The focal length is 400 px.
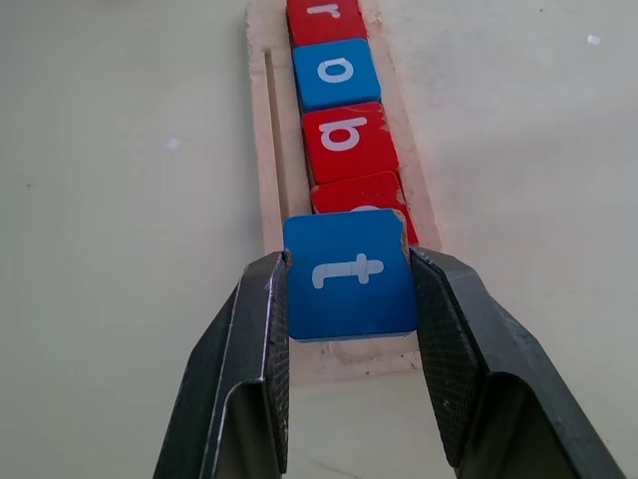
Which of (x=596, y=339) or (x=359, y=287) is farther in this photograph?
(x=596, y=339)

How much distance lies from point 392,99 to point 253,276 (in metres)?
0.108

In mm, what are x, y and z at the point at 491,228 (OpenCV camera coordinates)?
(63, -4, 140)

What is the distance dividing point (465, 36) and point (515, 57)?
0.94 inches

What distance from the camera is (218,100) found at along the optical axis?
169 mm

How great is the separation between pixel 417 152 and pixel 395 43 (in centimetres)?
6.1

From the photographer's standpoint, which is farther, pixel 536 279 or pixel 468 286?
pixel 536 279

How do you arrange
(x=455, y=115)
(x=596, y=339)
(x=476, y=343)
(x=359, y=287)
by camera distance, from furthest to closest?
(x=455, y=115)
(x=596, y=339)
(x=359, y=287)
(x=476, y=343)

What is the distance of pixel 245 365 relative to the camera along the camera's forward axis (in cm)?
6.1

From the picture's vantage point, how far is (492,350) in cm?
6.0

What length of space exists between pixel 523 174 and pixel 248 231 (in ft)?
0.344

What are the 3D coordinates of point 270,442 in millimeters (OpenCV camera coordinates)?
(-7, 34, 66)

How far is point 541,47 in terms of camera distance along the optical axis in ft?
0.558

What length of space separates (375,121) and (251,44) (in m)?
0.070

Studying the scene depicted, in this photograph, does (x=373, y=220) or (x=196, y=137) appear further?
(x=196, y=137)

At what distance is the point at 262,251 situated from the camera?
14.2 cm

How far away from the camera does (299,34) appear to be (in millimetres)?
168

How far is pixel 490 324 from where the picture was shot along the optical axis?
65mm

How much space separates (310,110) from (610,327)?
128mm

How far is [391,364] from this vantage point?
0.398ft

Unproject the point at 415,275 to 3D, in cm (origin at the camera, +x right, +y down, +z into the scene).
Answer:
(2.4, 0.9, 9.4)

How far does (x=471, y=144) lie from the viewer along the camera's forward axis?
153 millimetres

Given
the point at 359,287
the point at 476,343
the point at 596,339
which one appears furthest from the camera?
the point at 596,339
